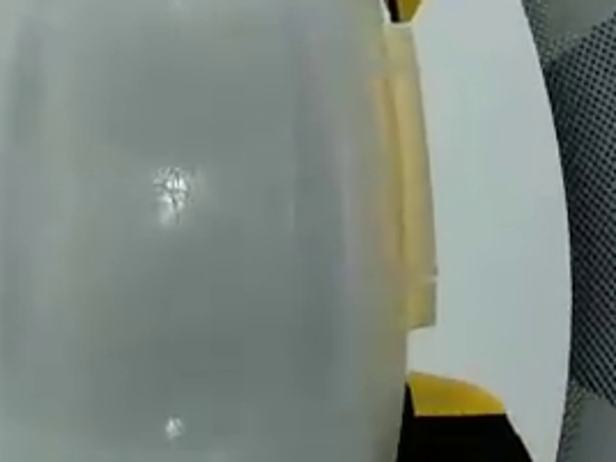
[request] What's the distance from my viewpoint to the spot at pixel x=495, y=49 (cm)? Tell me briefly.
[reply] Its depth is about 19.5 centimeters.
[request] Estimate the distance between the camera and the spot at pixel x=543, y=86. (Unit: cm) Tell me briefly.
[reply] Looks like 20.0 centimeters.
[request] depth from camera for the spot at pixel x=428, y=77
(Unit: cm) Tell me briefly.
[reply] The depth is 18.5 centimeters.
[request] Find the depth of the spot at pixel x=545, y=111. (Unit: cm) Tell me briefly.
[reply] Depth: 19.8 centimeters.
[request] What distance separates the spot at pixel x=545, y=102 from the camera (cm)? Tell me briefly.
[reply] I'd estimate 19.9 centimeters.
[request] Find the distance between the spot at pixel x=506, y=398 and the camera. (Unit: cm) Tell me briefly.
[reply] About 18.2 centimeters from the camera.
